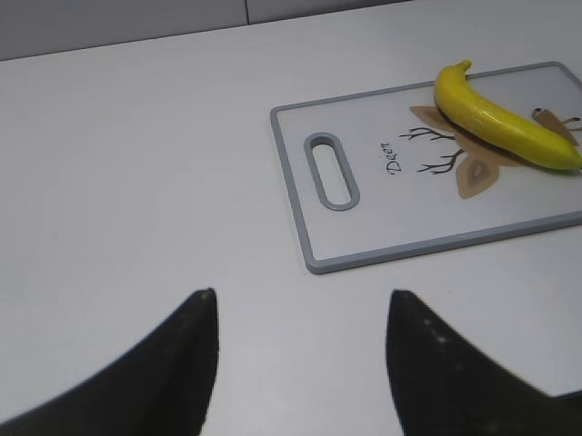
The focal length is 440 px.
Compute the depth difference, the spot at (2, 131) minus the spot at (61, 290). -> ~0.142 m.
Compute the depth difference, the spot at (322, 109) minus the spot at (346, 363). -> ~0.180 m.
Compute the depth difference, the spot at (568, 306) minus the spot at (185, 312). -> ~0.255 m.
Need depth of the spot at (113, 64) from the camera. -> ~0.609 m.
